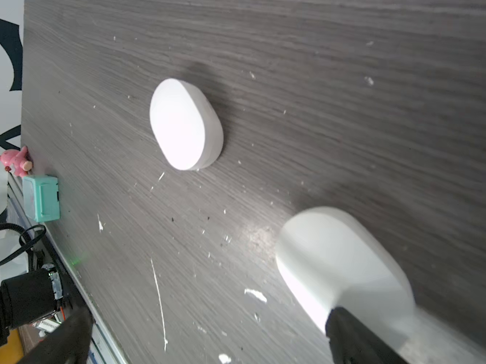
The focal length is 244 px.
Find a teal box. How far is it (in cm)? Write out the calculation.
Location: (42, 197)
Edges: (39, 175), (43, 222)
Size in pixels = √((43 − 39)² + (222 − 175)²) = 47 px
Actual size ≈ 6.4 cm
Distance from the camera = focal length × actual size ÷ size in pixels = 244 × 6.4 ÷ 47 = 33.2 cm
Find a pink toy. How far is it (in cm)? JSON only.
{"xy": [14, 158], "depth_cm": 42.5}
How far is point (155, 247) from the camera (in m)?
0.22
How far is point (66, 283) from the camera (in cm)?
34.9
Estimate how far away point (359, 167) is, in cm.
11.5
